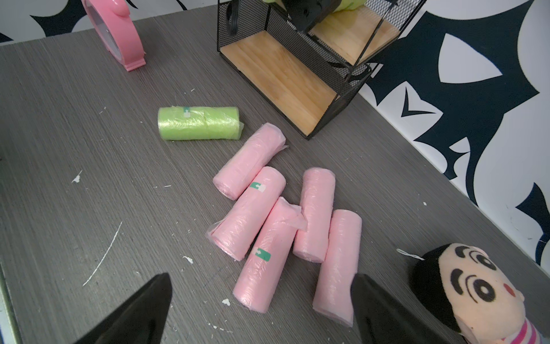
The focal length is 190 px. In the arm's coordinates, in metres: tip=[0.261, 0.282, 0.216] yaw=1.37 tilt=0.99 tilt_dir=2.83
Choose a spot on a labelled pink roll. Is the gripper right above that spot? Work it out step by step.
Labelled pink roll: pixel (260, 274)
Spot straight below the gripper: (242, 288)
Error right in the image: about 0.022 m
Error up in the image: about 0.015 m
Image right, in the arm's axes = (cos(yaw), sin(yaw)) = (cos(1.37), sin(1.37)) = (0.199, 0.980)
Image up, in the arm's axes = (-sin(yaw), cos(yaw)) = (-0.980, 0.199)
Move = error right * image right + error up * image up = 0.022 * (0.199, 0.980) + 0.015 * (-0.980, 0.199) = (-0.010, 0.025) m
Target = tip + move = (0.261, 0.282) + (-0.010, 0.025) = (0.251, 0.307) m
Length of the move = sqrt((-0.010)^2 + 0.025^2) = 0.027 m
Lined up (within 0.02 m)? 0.027 >= 0.02, so no
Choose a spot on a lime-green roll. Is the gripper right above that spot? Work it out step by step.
Lime-green roll: pixel (184, 122)
Spot straight below the gripper: (242, 288)
Error right in the image: about -0.112 m
Error up in the image: about 0.220 m
Image right, in the arm's axes = (cos(yaw), sin(yaw)) = (cos(1.37), sin(1.37)) = (0.199, 0.980)
Image up, in the arm's axes = (-sin(yaw), cos(yaw)) = (-0.980, 0.199)
Move = error right * image right + error up * image up = -0.112 * (0.199, 0.980) + 0.220 * (-0.980, 0.199) = (-0.238, -0.066) m
Target = tip + move = (0.261, 0.282) + (-0.238, -0.066) = (0.023, 0.216) m
Length of the move = sqrt((-0.238)^2 + (-0.066)^2) = 0.247 m
Lined up (within 0.02 m)? 0.247 >= 0.02, so no
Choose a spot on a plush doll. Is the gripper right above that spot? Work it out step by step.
Plush doll: pixel (459, 284)
Spot straight below the gripper: (242, 288)
Error right in the image: about 0.278 m
Error up in the image: about 0.008 m
Image right, in the arm's axes = (cos(yaw), sin(yaw)) = (cos(1.37), sin(1.37)) = (0.199, 0.980)
Image up, in the arm's axes = (-sin(yaw), cos(yaw)) = (-0.980, 0.199)
Move = error right * image right + error up * image up = 0.278 * (0.199, 0.980) + 0.008 * (-0.980, 0.199) = (0.047, 0.274) m
Target = tip + move = (0.261, 0.282) + (0.047, 0.274) = (0.308, 0.556) m
Length of the move = sqrt(0.047^2 + 0.274^2) = 0.278 m
Lined up (within 0.02 m)? 0.278 >= 0.02, so no
